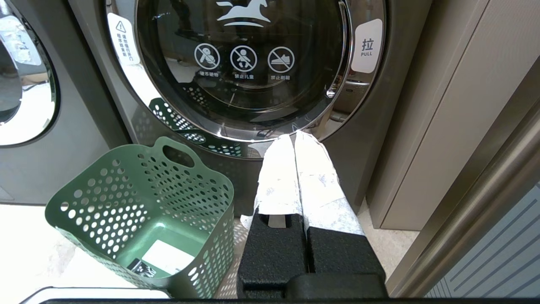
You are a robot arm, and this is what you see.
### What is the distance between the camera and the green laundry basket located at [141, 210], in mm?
861 mm

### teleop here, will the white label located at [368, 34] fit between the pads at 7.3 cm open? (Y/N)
Y

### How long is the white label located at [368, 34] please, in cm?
9.4 cm

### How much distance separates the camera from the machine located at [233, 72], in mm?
569 mm

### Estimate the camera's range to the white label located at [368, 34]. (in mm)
492 mm

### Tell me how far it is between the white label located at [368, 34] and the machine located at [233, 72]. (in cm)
27.0 cm

